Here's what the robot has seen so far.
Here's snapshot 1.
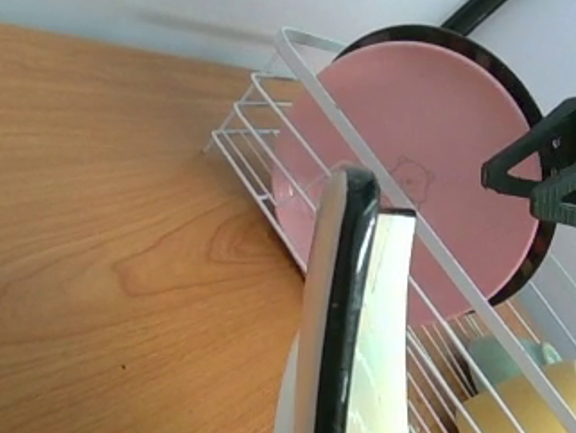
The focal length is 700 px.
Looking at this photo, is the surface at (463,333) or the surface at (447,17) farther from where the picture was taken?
The surface at (447,17).
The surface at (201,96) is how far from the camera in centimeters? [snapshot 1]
57.9 cm.
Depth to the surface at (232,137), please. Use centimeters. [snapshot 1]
57.4 cm.
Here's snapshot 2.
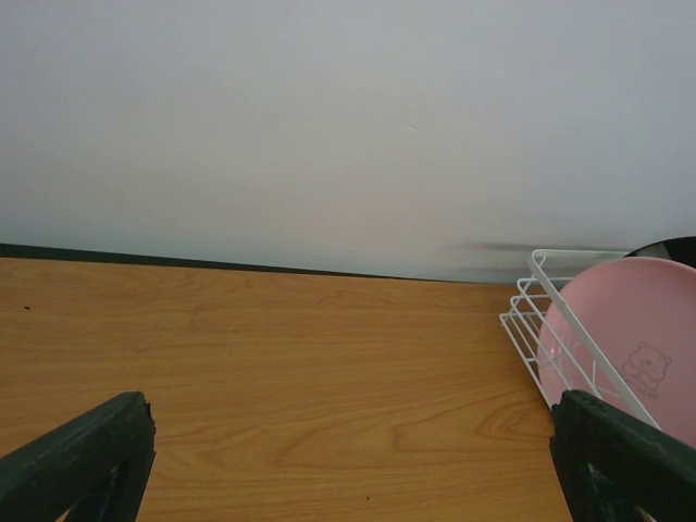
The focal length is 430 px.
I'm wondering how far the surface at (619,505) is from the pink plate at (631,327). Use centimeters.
38.1 cm.
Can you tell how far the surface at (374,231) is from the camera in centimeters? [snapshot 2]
49.7 cm.
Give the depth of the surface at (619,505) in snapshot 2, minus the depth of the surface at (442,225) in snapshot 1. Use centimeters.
-42.8 cm.
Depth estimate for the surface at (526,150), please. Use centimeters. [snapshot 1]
40.8 cm.
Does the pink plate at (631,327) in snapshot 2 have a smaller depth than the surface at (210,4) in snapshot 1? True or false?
True.
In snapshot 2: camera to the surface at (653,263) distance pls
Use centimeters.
37.9 cm.
